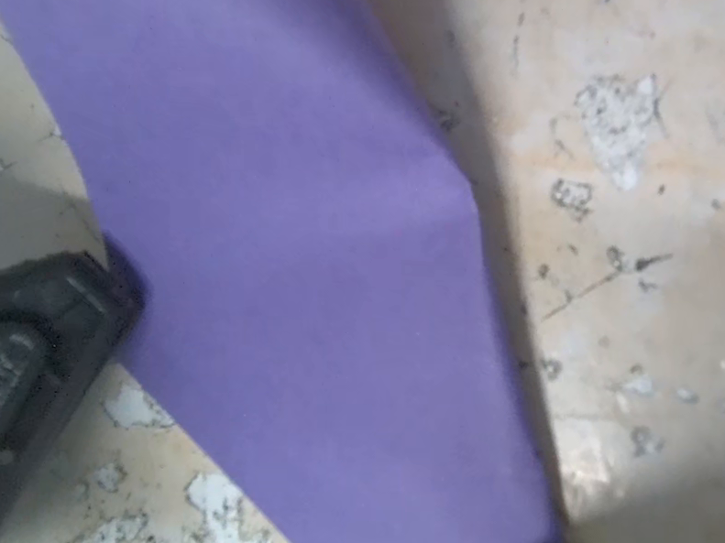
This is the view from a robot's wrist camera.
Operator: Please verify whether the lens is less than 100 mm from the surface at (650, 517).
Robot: Yes.
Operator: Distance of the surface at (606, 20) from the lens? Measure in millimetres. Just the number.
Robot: 81
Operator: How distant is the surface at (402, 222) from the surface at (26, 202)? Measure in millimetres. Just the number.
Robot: 103
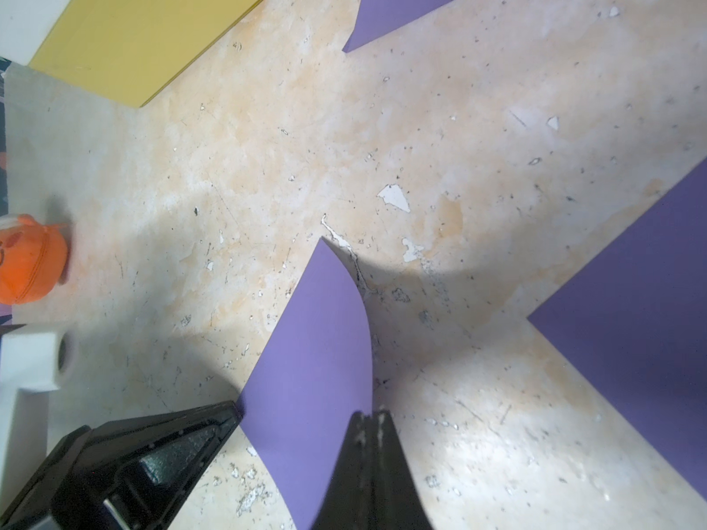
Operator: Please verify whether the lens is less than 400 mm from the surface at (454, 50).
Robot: Yes.
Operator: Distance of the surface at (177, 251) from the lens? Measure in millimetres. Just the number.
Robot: 266
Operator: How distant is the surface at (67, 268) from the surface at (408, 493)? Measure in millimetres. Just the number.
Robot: 496
